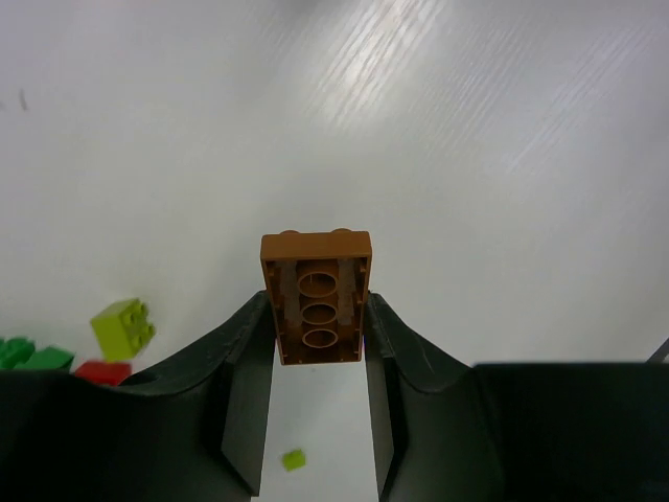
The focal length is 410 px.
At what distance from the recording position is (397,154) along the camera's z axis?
0.880 ft

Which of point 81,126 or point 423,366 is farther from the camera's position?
point 81,126

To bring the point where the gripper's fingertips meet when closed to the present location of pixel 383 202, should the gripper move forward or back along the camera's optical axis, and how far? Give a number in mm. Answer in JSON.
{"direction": "forward", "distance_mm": 127}

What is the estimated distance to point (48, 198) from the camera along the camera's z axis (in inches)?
10.61

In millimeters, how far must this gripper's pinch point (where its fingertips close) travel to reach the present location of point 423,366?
73

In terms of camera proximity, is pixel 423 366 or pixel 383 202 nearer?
pixel 423 366

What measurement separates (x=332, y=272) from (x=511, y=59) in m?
0.21

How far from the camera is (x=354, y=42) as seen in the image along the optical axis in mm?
251

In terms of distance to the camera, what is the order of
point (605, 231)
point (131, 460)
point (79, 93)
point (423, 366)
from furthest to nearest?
point (605, 231), point (79, 93), point (423, 366), point (131, 460)

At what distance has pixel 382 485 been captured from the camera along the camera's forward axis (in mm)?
94

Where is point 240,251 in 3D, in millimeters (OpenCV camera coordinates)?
(-67, 0, 282)

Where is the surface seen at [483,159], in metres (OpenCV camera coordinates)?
(0.096, -0.061, 0.270)

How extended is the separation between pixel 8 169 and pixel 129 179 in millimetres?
77

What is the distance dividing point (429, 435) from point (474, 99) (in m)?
0.25

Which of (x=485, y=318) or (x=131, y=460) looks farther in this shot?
(x=485, y=318)

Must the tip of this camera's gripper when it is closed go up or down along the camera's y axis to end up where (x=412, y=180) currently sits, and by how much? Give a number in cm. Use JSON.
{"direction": "up", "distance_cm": 6.6}

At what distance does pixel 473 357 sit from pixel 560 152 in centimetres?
15.7

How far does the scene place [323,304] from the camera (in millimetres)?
139

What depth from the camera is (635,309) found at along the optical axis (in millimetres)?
300

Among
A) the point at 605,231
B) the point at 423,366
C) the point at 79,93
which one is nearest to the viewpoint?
the point at 423,366

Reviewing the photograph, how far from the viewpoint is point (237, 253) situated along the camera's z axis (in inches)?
11.11

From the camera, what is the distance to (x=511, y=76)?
0.845 feet

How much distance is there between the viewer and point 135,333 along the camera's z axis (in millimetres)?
274

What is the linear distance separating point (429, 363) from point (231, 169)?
219 mm

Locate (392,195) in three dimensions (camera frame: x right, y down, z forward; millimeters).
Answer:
(36, -38, 275)

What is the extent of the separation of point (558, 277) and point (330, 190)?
0.17 metres

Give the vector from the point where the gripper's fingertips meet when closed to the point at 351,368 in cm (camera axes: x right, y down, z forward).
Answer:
(1.7, 6.9, 15.7)
